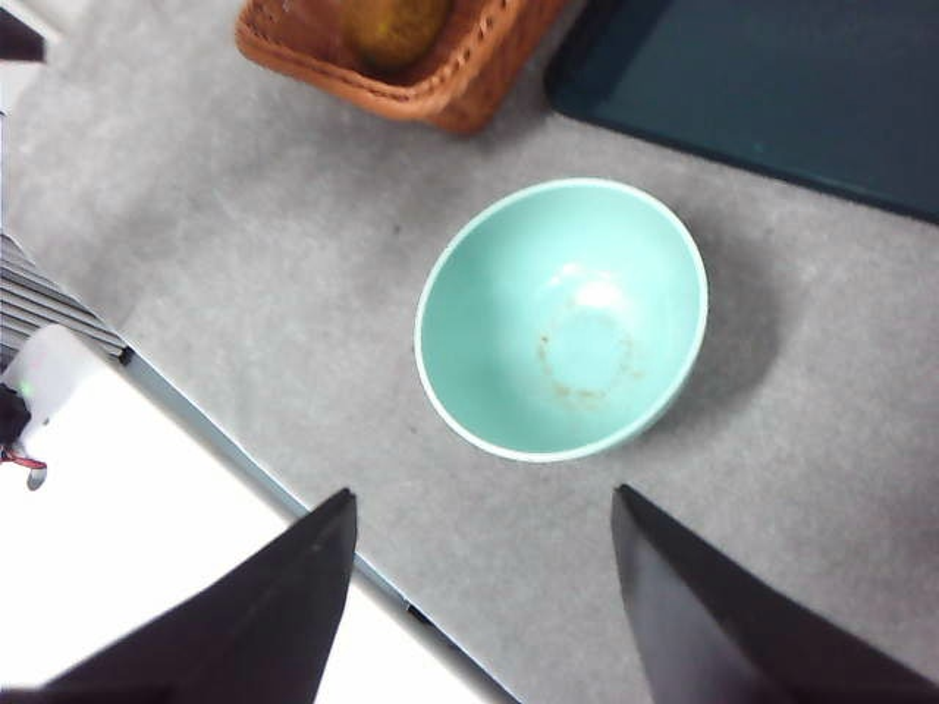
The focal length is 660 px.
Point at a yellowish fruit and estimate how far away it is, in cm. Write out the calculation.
Position in the image: (393, 27)
Edges: (344, 35), (436, 35)
Apparent size = 436 − 344 = 92 px
Actual size ≈ 5.8 cm
Depth = focal length × actual size ÷ apparent size = 660 × 5.8 ÷ 92 = 41.6 cm
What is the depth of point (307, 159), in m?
0.432
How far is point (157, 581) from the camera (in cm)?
36.5
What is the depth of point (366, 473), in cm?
33.7
